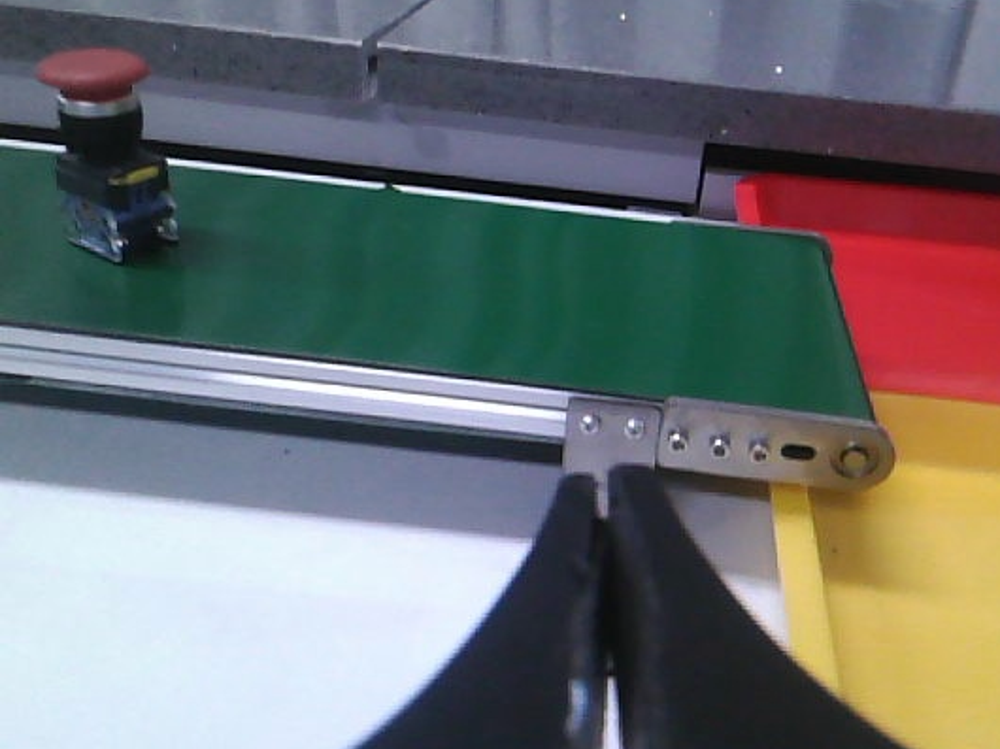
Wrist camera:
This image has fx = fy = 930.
The TCP must translate sideways to align with the red button, by 7.5 inches to the left.
The TCP must translate sideways to align with the green conveyor belt, by 2.4 inches to the left.
Depth-wise, along the approach, the green conveyor belt lies in front of the fingers by 10.2 inches.
